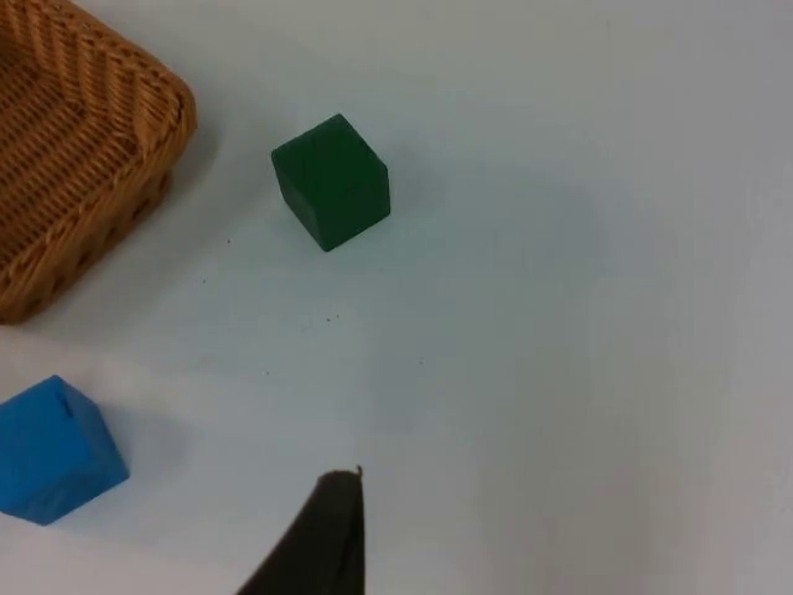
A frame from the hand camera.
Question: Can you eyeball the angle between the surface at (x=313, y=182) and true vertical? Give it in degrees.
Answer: ~87°

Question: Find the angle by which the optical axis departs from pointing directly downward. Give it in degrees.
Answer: ~27°

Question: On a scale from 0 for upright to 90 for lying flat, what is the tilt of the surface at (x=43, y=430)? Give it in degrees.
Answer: ~89°

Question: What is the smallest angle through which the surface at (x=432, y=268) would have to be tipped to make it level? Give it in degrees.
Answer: ~0°

